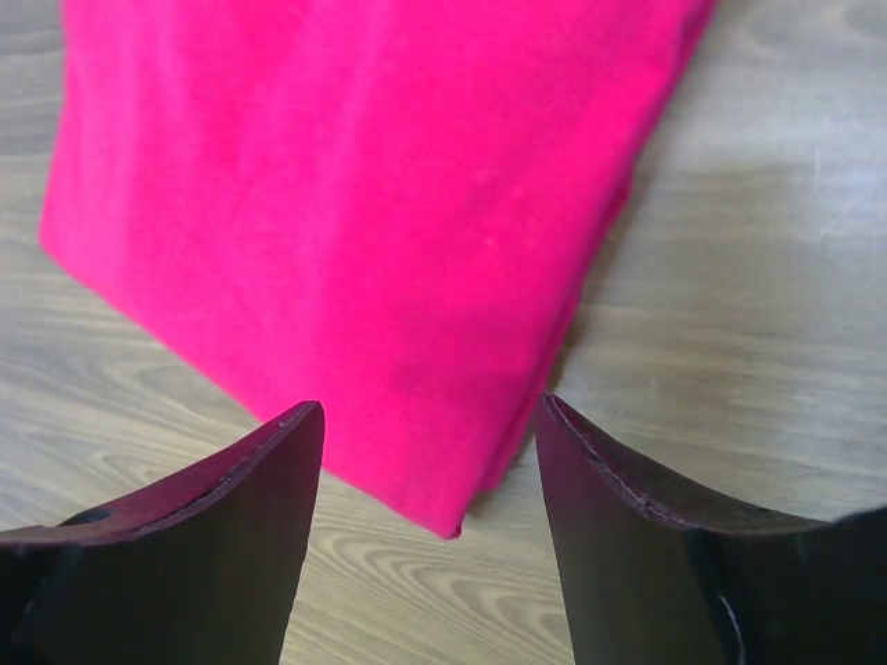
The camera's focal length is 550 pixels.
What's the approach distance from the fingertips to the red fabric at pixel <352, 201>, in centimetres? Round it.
Looks like 8 centimetres.
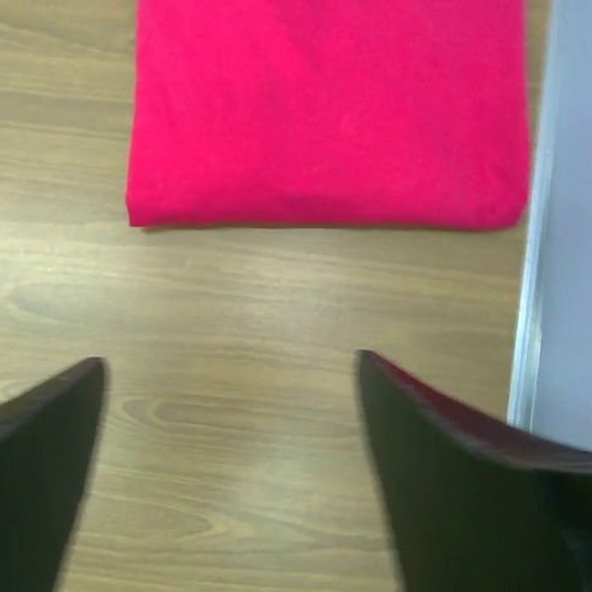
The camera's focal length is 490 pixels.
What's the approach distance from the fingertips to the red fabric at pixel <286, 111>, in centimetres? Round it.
Looks like 23 centimetres.
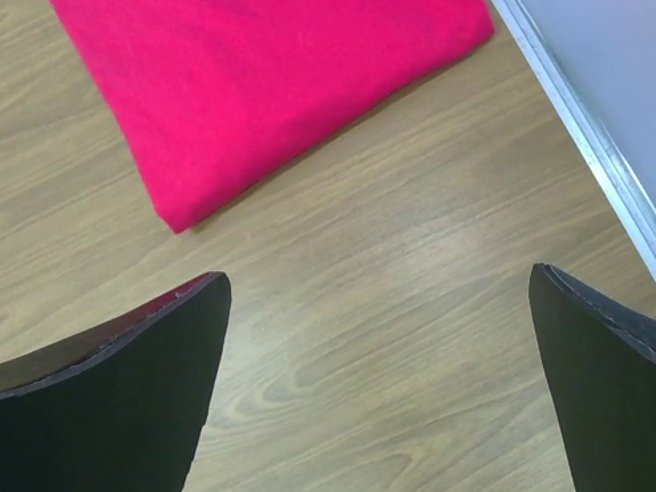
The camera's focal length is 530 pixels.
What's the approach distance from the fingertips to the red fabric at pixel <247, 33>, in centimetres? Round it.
Looks like 26 centimetres.
